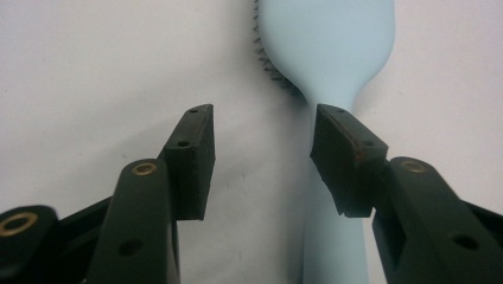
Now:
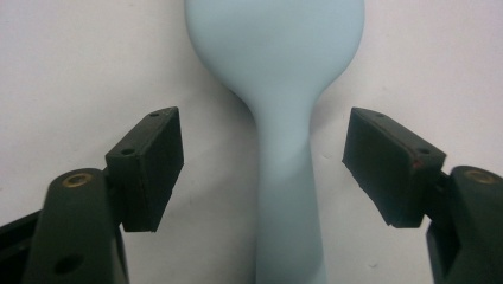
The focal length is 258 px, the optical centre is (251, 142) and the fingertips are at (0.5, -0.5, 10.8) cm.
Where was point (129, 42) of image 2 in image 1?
[195, 39]
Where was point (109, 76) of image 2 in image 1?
[177, 66]
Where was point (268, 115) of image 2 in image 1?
[321, 102]
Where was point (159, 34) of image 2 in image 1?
[220, 35]
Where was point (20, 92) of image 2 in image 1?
[100, 74]
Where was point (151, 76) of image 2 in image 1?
[212, 68]
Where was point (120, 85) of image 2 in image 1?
[185, 74]
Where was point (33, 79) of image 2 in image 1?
[112, 64]
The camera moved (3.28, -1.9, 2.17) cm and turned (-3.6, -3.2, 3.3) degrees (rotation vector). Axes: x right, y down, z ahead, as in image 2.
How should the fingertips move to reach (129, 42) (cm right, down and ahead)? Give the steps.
In image 1: (195, 39)
Lens distortion: small
Corrected for the turn = (195, 39) rotated by (3.6, 3.2, -3.3) degrees = (202, 24)
Shift in x = 202 − 129 = 73 px
Pixels from centre = 202 − 251 = -49 px
Depth = (focal length × move right − pixels from centre × move ahead) / shift = (258 × 3.28 − (-49) × 2.17) / 73 = (846.24 − (-106.33)) / 73 = 952.57 / 73 = 13.0 cm
Right of the camera = (x − centre x) × depth / focal length = (129 − 251) × 13.0 / 258 = -6.1 cm
Down from the camera = (y − centre y) × depth / focal length = (42 − 142) × 13.0 / 258 = -5.0 cm
Offset = (right, down, depth) − fingertips = (-6.1, -5.0, 13.0) − (0.5, -0.5, 10.8) = (-6.6, -4.5, 2.2) cm
Would closing now pinch that exact spot? no
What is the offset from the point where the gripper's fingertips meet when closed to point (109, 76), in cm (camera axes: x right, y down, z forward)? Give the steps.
In image 1: (177, 66)
Lens distortion: small
Corrected for the turn = (177, 66) rotated by (3.6, 3.2, -3.3) degrees = (186, 53)
Shift in x = 186 − 109 = 77 px
Pixels from centre = 186 − 251 = -65 px
Depth = (focal length × move right − pixels from centre × move ahead) / shift = (258 × 3.28 − (-65) × 2.17) / 77 = (846.24 − (-141.05)) / 77 = 987.29 / 77 = 12.8 cm
Right of the camera = (x − centre x) × depth / focal length = (109 − 251) × 12.8 / 258 = -7.0 cm
Down from the camera = (y − centre y) × depth / focal length = (76 − 142) × 12.8 / 258 = -3.3 cm
Offset = (right, down, depth) − fingertips = (-7.0, -3.3, 12.8) − (0.5, -0.5, 10.8) = (-7.5, -2.8, 2.0) cm
Would closing now pinch that exact spot? no
